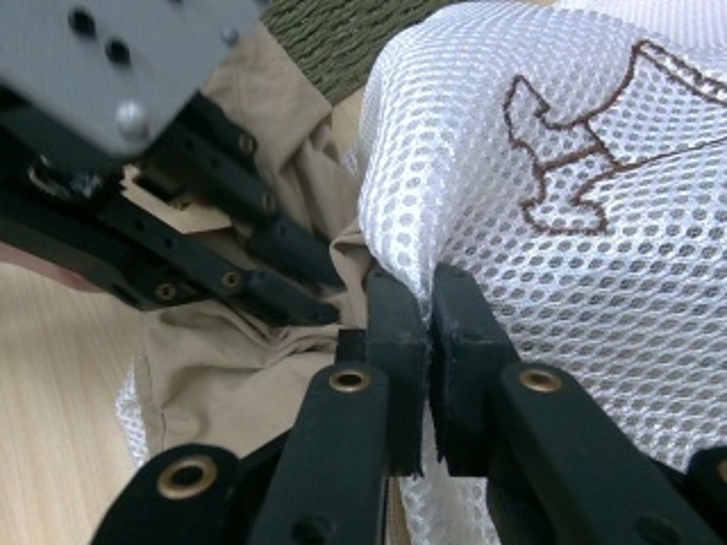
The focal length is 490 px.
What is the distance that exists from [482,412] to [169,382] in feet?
0.588

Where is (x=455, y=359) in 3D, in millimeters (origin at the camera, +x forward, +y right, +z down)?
(78, 15, 14)

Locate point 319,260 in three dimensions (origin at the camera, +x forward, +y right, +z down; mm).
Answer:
(207, -18, -5)

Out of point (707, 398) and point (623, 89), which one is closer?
point (707, 398)

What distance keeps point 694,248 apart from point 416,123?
7.3 cm

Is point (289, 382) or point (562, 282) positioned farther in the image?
point (289, 382)

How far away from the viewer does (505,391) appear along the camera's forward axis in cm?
7.1

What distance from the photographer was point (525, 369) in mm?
75

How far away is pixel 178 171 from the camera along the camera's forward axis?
17.2 centimetres

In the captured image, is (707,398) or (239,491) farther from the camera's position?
(707,398)

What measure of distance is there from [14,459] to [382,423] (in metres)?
0.264

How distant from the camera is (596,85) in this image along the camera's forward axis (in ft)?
0.545

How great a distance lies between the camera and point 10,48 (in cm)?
10.0

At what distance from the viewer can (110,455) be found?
0.775ft

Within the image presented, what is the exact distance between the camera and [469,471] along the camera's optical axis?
8.2 centimetres

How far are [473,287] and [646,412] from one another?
0.081 meters

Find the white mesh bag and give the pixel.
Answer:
(628, 262)

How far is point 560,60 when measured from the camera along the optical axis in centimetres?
16.7
